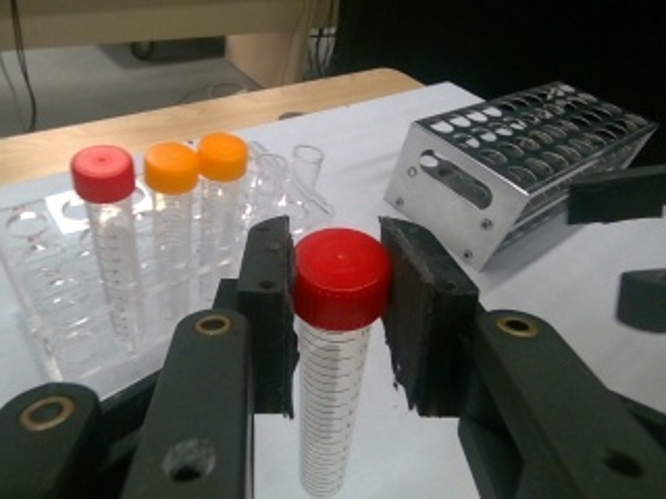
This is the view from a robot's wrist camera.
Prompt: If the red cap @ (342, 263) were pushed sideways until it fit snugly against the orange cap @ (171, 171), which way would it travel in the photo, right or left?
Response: Left.

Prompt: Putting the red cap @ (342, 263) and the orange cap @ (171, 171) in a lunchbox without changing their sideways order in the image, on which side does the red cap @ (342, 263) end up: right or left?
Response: Right.

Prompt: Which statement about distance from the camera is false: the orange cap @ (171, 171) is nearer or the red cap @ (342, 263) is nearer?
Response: The orange cap is nearer.

